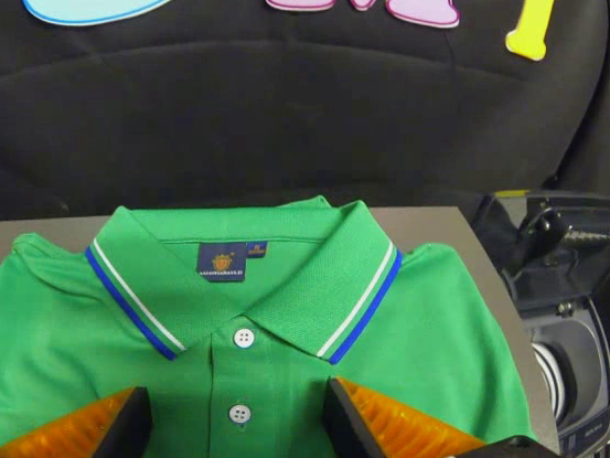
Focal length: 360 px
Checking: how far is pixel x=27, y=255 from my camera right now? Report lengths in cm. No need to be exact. 17
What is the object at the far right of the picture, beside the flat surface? An open dark case with a grey interior
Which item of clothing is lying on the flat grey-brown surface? A green polo shirt
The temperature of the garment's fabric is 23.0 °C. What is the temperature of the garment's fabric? 23.0 °C
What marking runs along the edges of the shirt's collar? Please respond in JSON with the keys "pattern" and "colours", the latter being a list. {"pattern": "stripes", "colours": ["white", "blue"]}
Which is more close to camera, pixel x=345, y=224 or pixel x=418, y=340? pixel x=418, y=340
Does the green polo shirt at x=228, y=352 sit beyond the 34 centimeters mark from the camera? nope
